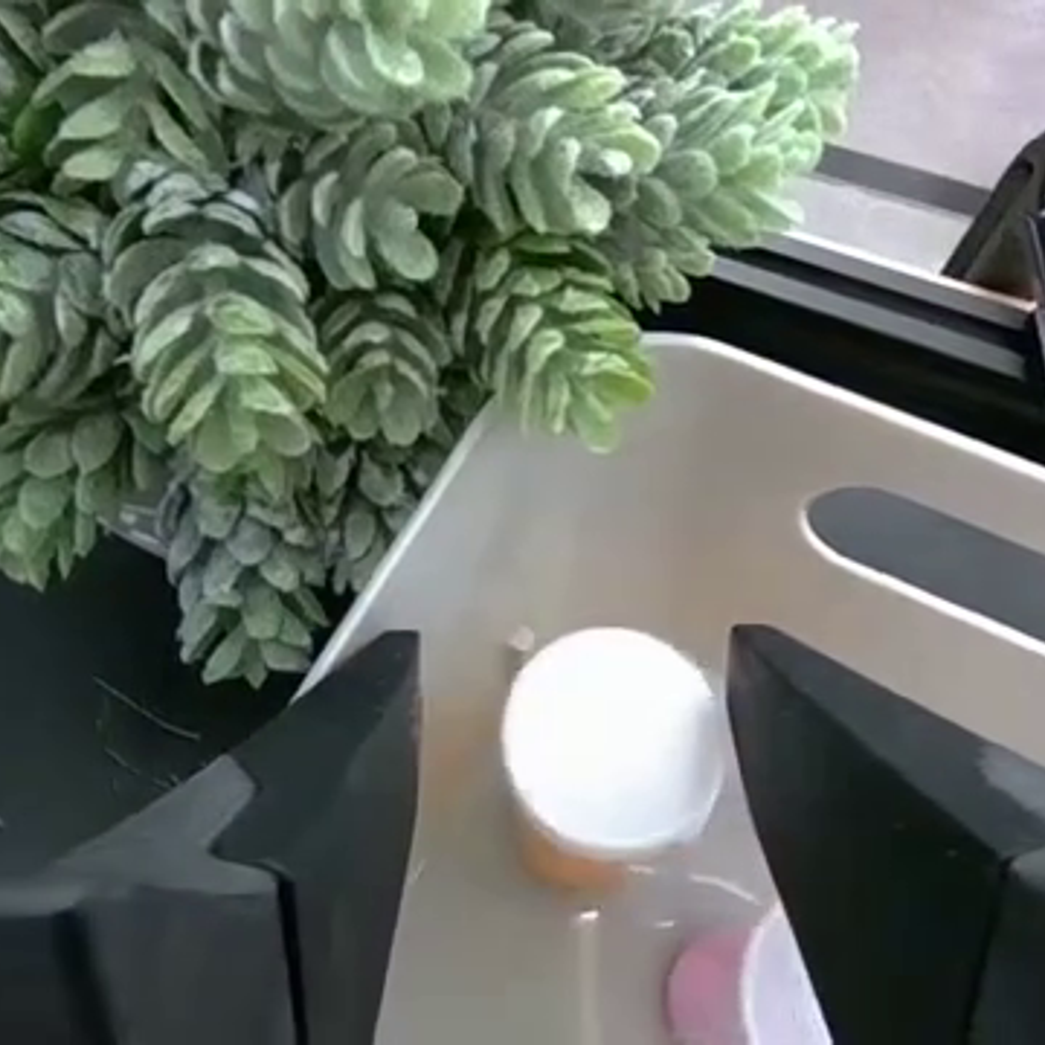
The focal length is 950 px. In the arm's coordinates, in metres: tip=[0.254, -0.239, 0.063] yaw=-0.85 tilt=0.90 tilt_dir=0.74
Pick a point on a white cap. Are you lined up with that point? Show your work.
White cap: pixel (613, 744)
Spot straight below the gripper: (597, 676)
Gap right in the image ≈ 0.001 m
Gap up in the image ≈ -0.009 m
Image right, in the arm's axes = (cos(yaw), sin(yaw)) = (cos(-0.85), sin(-0.85)) = (0.660, -0.751)
Image up, in the arm's axes = (-sin(yaw), cos(yaw)) = (0.751, 0.660)
Move = gap right × image right + gap up × image up = 0.001 × (0.660, -0.751) + (-0.009) × (0.751, 0.660) = (-0.006, -0.007) m
Goal = tip + move = (0.254, -0.239) + (-0.006, -0.007) = (0.248, -0.246) m
Distance to move = √((-0.006)² + (-0.007)²) = 0.009 m
Lined up (within 0.02 m)? 0.009 < 0.02, so yes
